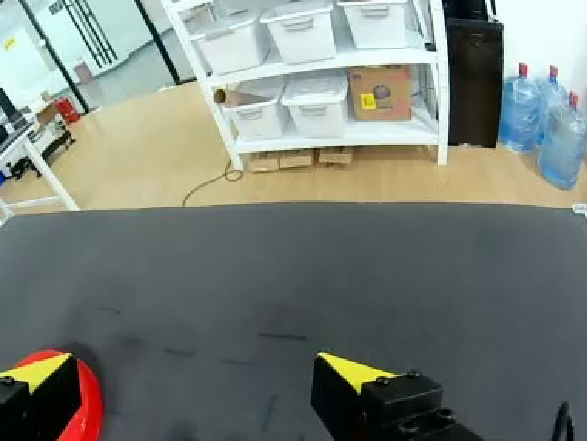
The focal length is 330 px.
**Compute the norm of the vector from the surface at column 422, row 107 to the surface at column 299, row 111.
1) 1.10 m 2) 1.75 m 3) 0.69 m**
3

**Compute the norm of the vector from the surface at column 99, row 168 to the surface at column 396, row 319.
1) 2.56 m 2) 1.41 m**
1

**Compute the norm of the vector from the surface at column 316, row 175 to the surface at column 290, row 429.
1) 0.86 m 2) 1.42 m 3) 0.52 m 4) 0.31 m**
2

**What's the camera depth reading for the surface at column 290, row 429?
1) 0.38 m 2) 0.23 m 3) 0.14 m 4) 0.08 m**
2

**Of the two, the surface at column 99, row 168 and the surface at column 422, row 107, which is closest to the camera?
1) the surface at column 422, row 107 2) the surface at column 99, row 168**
1

